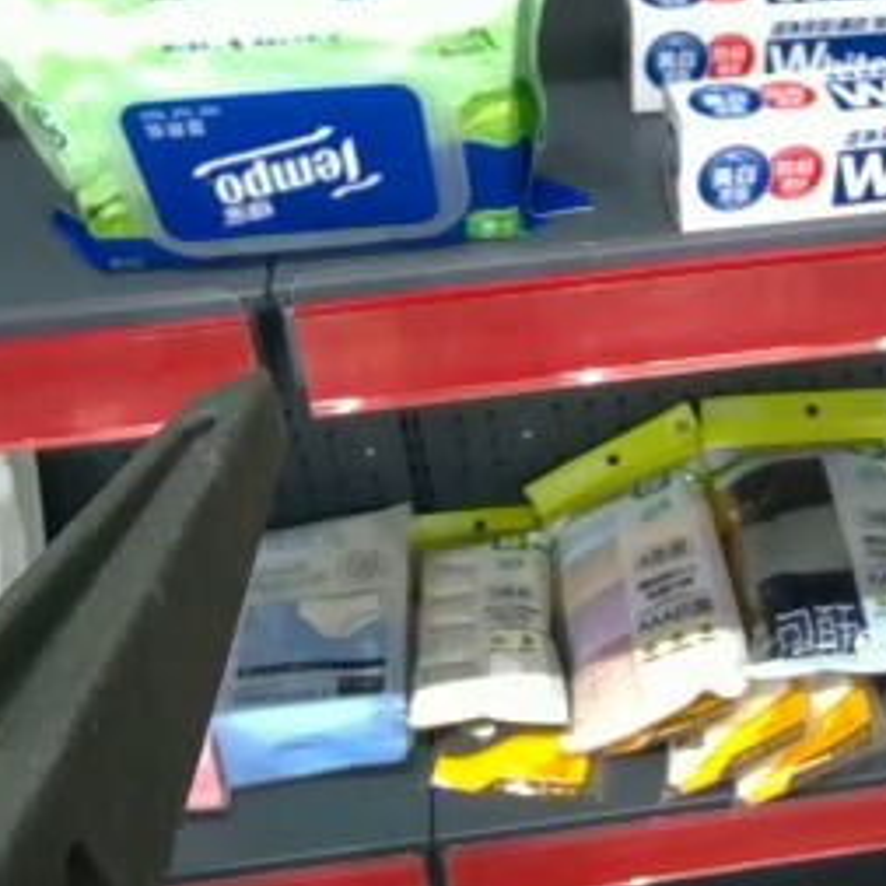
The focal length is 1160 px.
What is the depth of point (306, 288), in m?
0.401
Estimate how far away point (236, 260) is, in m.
0.423
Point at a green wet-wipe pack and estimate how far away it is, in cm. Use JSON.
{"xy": [267, 106], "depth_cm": 36.5}
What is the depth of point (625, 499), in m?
0.790
